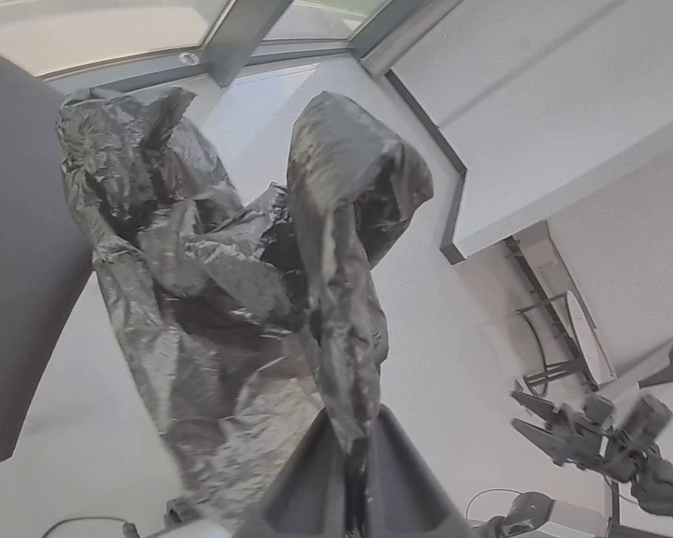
Need depth of the surface at <501, 179> from the camera. 1.94 m
How far away does the surface at <76, 27> sit from the point where this was shot? 0.55 m
Which is closest to the camera between the surface at <429, 34> and the surface at <526, 199>? the surface at <526, 199>
Is it the case that the surface at <63, 408> is closer to the camera than the surface at <556, 182>? Yes or no? yes
